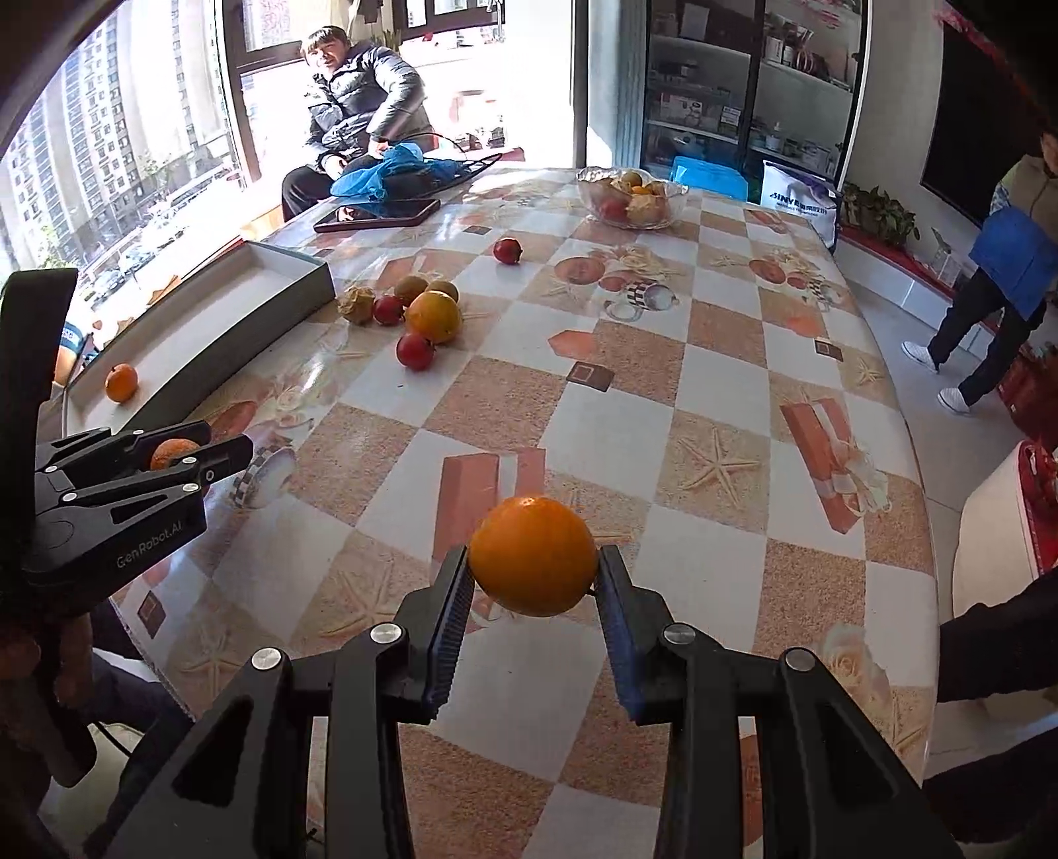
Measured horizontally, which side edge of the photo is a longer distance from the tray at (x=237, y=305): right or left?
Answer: Right
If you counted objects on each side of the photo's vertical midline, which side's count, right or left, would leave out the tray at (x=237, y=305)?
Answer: Right
